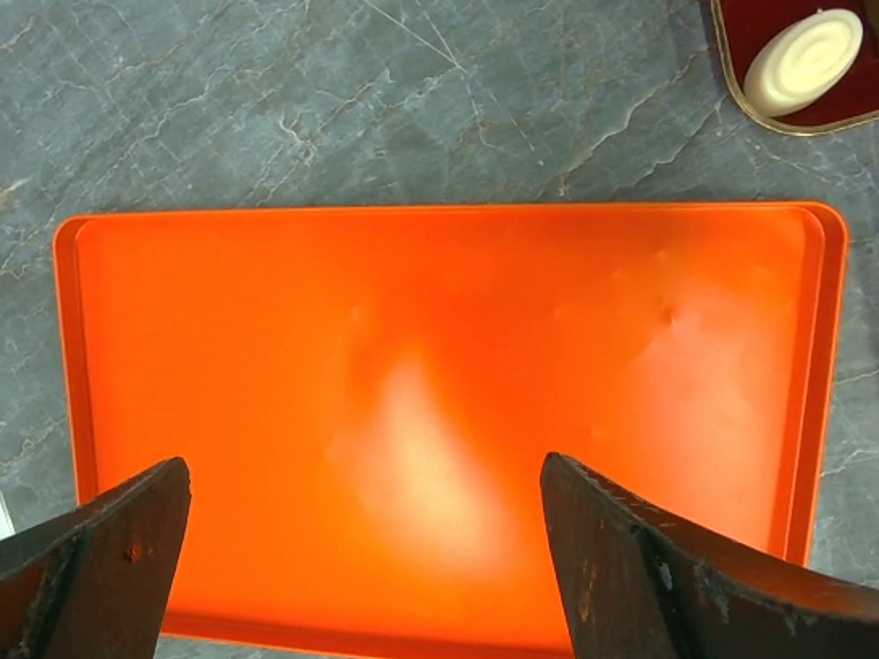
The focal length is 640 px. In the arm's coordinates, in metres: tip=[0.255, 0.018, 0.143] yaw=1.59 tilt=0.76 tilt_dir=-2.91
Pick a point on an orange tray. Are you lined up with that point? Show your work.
Orange tray: at (364, 375)
Where the gripper would land, going straight down: (428, 389)
Gap right in the image ≈ -0.028 m
Gap up in the image ≈ 0.006 m
Image right, in the arm's axes = (cos(yaw), sin(yaw)) = (cos(1.59), sin(1.59)) = (-0.019, 1.000)
Image up, in the arm's axes = (-sin(yaw), cos(yaw)) = (-1.000, -0.019)
Move = gap right * image right + gap up * image up = -0.028 * (-0.019, 1.000) + 0.006 * (-1.000, -0.019) = (-0.005, -0.028) m
Target = tip + move = (0.255, 0.018) + (-0.005, -0.028) = (0.250, -0.010) m
Length of the move = sqrt((-0.005)^2 + (-0.028)^2) = 0.028 m
Lined up (within 0.02 m)? 0.028 >= 0.02, so no
